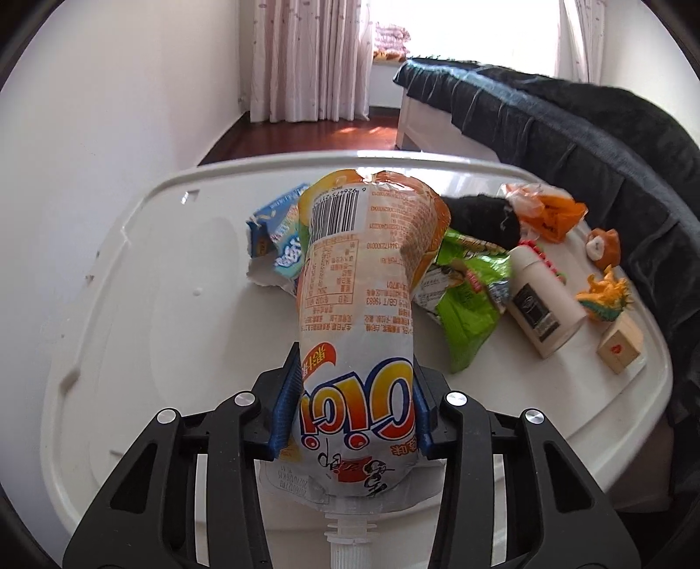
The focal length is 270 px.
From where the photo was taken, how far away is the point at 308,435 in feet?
0.251

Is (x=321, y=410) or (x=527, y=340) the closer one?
(x=321, y=410)

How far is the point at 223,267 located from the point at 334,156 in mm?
213

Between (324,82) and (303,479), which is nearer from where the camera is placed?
(303,479)

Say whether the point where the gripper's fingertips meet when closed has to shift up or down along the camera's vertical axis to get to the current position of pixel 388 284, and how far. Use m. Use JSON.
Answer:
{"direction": "up", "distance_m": 0.035}

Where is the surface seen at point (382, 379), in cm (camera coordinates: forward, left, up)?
(7.6, -0.9, -2.8)

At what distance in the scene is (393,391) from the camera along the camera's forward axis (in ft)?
0.248

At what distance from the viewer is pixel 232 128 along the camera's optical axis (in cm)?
127.5

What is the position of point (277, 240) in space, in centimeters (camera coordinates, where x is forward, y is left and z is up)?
(16.0, 4.6, 2.8)

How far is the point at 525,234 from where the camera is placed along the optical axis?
26.1cm

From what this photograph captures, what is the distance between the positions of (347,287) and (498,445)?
0.070 metres

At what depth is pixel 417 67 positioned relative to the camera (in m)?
0.824

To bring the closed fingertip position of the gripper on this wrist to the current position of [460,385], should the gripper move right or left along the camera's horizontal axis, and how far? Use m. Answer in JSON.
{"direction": "right", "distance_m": 0.066}

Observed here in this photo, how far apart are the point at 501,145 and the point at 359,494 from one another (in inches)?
26.53

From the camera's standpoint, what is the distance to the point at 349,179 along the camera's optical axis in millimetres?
103

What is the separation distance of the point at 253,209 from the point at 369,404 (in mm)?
231

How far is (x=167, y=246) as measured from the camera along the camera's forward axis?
0.686ft

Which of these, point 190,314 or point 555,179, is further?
point 555,179

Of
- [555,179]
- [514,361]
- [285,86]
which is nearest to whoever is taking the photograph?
[514,361]

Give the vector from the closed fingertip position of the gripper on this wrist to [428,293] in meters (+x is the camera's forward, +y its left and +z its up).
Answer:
(0.008, -0.040, 0.030)

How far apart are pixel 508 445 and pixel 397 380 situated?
0.043m

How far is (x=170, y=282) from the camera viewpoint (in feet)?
0.600

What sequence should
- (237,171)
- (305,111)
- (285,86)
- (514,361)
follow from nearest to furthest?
(514,361) < (237,171) < (285,86) < (305,111)

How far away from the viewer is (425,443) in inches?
2.55

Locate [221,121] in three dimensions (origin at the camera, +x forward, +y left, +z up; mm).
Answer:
(1117, 697, 866)

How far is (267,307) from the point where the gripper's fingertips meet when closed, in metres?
0.076

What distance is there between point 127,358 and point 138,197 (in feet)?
0.791
